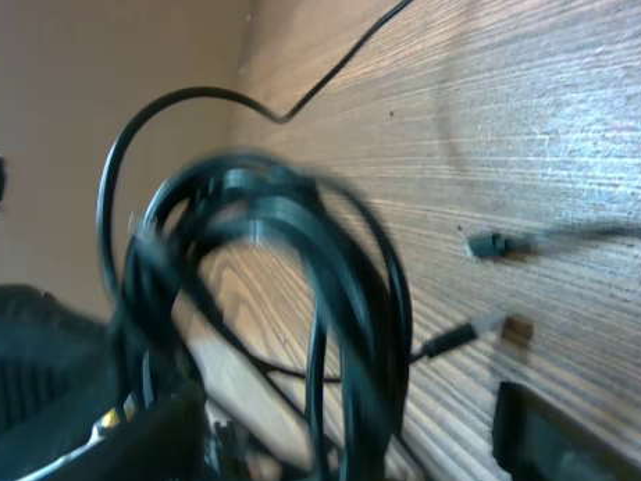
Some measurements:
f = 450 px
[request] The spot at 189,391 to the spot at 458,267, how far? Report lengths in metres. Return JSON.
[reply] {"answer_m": 0.143}
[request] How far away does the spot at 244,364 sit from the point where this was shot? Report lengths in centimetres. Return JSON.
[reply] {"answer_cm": 49.2}
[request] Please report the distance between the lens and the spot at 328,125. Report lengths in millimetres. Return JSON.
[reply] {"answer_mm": 373}
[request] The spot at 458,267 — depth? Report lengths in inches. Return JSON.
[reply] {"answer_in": 7.9}
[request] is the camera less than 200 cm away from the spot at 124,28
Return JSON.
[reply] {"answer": true}
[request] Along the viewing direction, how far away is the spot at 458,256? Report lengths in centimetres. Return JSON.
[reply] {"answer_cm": 20.1}
